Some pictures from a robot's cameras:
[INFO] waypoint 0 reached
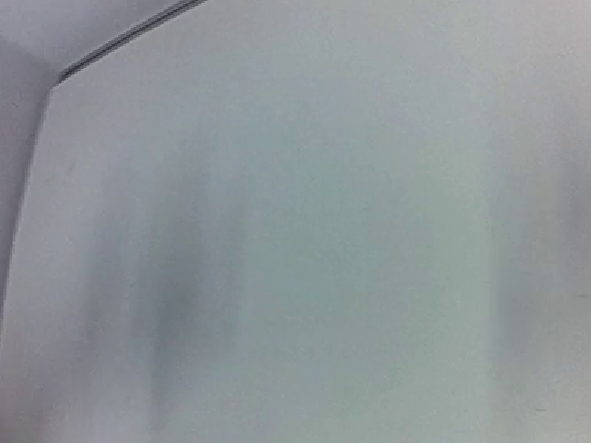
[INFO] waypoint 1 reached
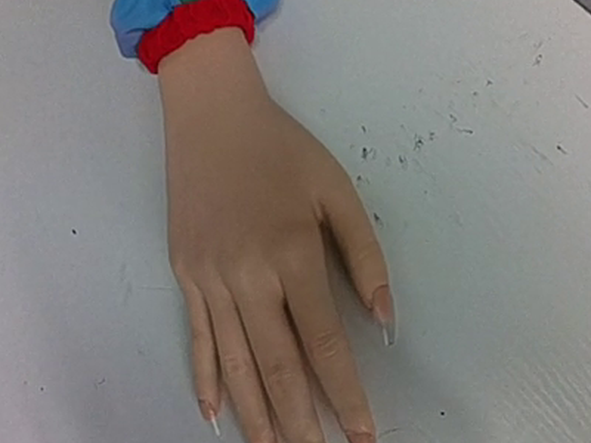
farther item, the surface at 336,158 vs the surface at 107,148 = the surface at 107,148
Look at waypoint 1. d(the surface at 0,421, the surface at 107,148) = 16.6 centimeters
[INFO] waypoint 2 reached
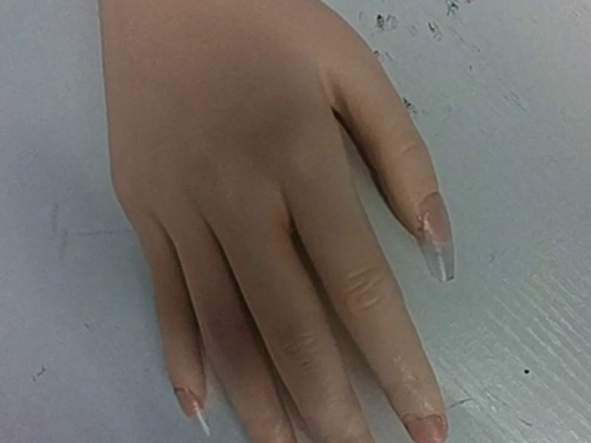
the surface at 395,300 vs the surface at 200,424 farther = the surface at 200,424
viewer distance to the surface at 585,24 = 15.1 centimeters
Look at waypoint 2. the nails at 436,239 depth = 13.6 centimeters
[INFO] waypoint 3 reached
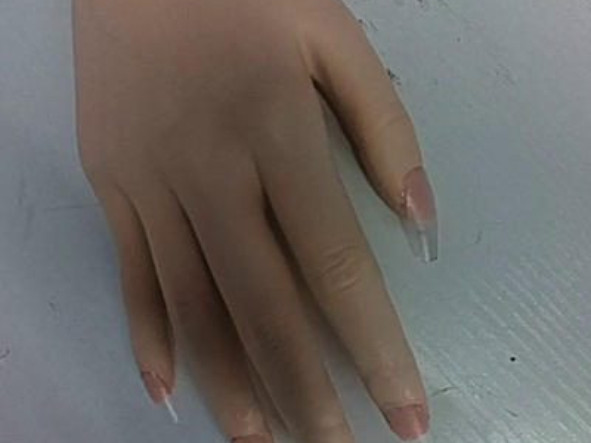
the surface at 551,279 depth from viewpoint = 13.0 centimeters
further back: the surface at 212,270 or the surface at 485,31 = the surface at 485,31
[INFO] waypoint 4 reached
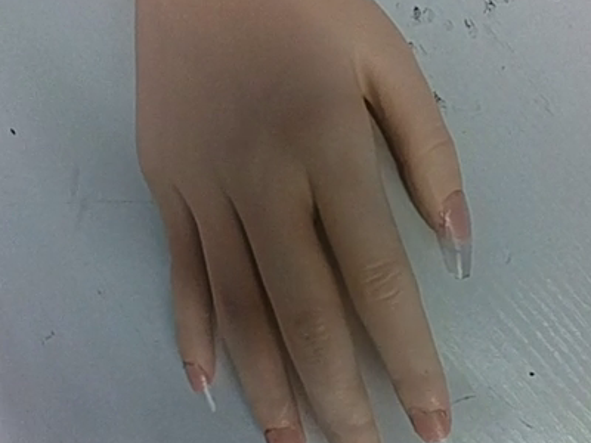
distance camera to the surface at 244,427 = 14.8 centimeters
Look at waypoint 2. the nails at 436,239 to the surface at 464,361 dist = 3.7 centimeters
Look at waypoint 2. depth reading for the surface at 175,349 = 14.7 centimeters
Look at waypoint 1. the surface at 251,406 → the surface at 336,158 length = 11.1 centimeters
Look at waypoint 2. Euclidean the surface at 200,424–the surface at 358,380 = 5.2 centimeters
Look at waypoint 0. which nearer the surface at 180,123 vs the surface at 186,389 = the surface at 186,389
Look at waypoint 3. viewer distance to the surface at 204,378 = 13.1 centimeters
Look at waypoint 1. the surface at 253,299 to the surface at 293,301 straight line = 1.6 centimeters
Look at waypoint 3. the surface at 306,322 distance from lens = 12.0 centimeters
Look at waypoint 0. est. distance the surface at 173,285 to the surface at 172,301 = 1.6 centimeters
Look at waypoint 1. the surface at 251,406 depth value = 20.0 centimeters
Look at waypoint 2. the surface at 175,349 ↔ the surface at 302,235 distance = 5.5 centimeters
